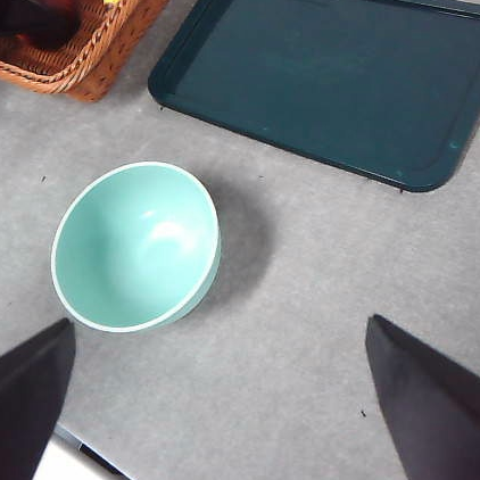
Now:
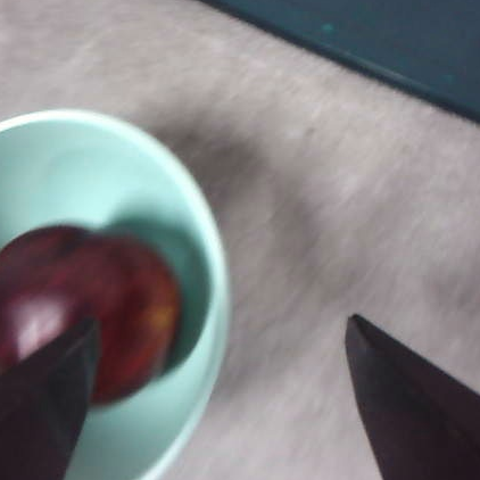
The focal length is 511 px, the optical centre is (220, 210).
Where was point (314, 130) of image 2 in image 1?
[262, 176]
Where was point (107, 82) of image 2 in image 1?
[156, 161]
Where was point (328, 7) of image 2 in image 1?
[265, 119]
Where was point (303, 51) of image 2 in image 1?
[255, 140]
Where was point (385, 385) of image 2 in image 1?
on the gripper
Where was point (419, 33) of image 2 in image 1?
[307, 129]
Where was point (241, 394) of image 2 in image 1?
[230, 302]
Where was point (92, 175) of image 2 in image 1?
[154, 197]
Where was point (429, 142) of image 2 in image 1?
[315, 176]
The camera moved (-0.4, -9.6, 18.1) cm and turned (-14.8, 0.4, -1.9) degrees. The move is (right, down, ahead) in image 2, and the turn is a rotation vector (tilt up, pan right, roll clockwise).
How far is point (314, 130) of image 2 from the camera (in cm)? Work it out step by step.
Same point in image 1: (262, 176)
Lens distortion: small
With the camera's turn undone = (262, 176) rotated by (14.8, -0.4, 1.9) degrees = (264, 40)
Parallax in y = 40 - 130 = -90 px
Pixels from centre = 40 - 210 = -170 px
Depth = (focal length * move down - pixels from centre * move ahead) / parallax = (511 * (-9.6) - (-170) * 18.1) / (-90) = (-4905.6 - (-3077)) / (-90) = -1828.6 / (-90) = 20.3 cm
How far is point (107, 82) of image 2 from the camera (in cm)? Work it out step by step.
Same point in image 1: (156, 161)
Lens distortion: small
With the camera's turn undone = (156, 161) rotated by (14.8, -0.4, 1.9) degrees = (152, 19)
Parallax in y = 19 - 82 = -63 px
Pixels from centre = 19 - 210 = -191 px
Depth = (focal length * move down - pixels from centre * move ahead) / parallax = (511 * (-9.6) - (-191) * 18.1) / (-63) = (-4905.6 - (-3457.1)) / (-63) = -1448.5 / (-63) = 23.0 cm
